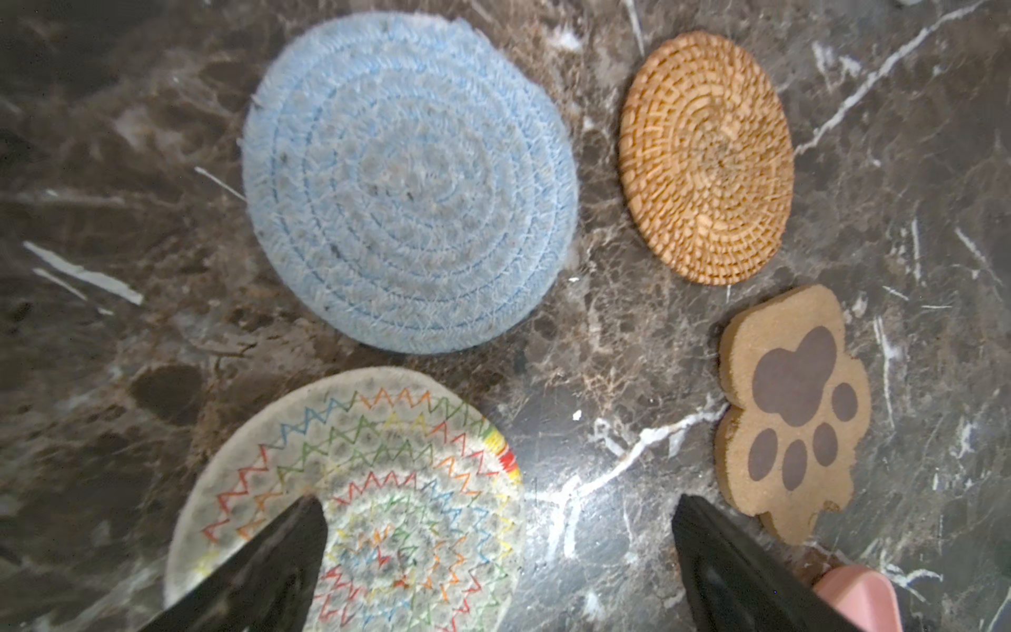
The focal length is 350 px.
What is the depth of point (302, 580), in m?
0.085
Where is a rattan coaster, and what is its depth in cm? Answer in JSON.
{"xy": [703, 150], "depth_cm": 16.1}
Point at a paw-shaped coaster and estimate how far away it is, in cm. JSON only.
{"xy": [795, 424], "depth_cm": 18.3}
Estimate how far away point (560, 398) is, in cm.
14.2
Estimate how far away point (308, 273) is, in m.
0.105
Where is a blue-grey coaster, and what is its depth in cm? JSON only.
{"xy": [408, 167], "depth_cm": 11.5}
